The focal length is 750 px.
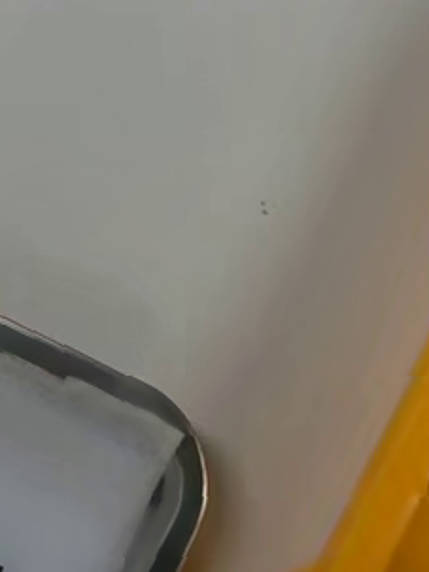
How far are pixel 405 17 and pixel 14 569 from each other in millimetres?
268

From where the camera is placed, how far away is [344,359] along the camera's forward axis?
29.9 cm

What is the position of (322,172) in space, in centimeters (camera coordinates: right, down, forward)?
(4.2, -4.4, 30.9)

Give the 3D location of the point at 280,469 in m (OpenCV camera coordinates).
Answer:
(0.026, 0.072, 0.291)

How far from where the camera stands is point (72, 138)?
30.2 cm

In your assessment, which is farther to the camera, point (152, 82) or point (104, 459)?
point (152, 82)

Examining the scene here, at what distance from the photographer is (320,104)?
31.3 cm

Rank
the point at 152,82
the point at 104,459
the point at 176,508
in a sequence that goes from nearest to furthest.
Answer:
the point at 176,508
the point at 104,459
the point at 152,82

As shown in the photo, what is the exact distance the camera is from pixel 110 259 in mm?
296

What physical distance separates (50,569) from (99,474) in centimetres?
4.1

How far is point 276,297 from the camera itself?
30.0 centimetres

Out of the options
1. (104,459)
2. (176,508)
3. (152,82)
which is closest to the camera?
(176,508)

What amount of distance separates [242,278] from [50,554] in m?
0.13

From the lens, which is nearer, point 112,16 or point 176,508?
point 176,508

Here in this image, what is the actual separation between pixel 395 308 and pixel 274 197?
6.5cm

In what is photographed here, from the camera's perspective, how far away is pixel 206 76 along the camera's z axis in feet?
1.02

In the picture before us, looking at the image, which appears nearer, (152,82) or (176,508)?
(176,508)

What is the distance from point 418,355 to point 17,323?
15.8 cm

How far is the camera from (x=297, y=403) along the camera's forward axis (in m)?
0.29

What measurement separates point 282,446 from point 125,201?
0.378ft

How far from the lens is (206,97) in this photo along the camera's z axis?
309 millimetres

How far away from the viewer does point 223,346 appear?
29.6 centimetres

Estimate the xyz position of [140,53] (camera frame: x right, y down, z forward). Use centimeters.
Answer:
(-3.0, -9.2, 30.9)
